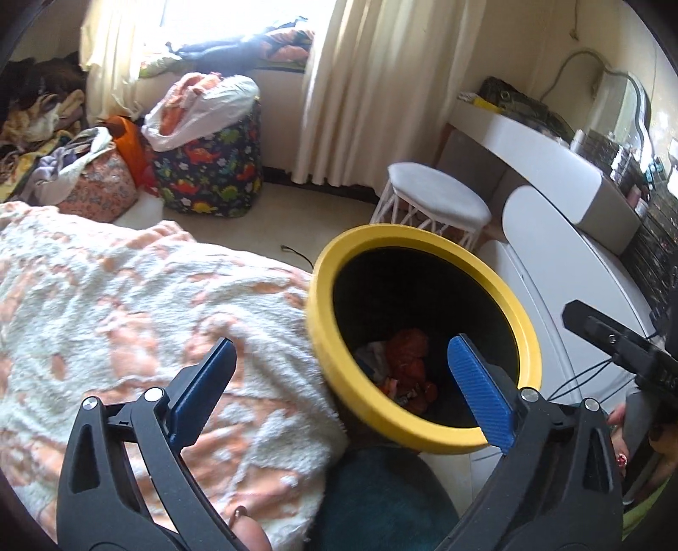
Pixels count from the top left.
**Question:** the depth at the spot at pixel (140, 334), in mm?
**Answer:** 169 millimetres.

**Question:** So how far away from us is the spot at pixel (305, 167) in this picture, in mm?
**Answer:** 1159 millimetres.

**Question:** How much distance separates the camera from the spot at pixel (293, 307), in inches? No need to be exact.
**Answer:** 10 inches.

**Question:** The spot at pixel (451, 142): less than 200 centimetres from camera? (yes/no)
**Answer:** Yes.

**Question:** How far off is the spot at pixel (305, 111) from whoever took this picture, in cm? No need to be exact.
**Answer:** 99 centimetres.

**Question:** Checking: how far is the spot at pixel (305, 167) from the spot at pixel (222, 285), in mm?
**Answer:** 1057 millimetres.

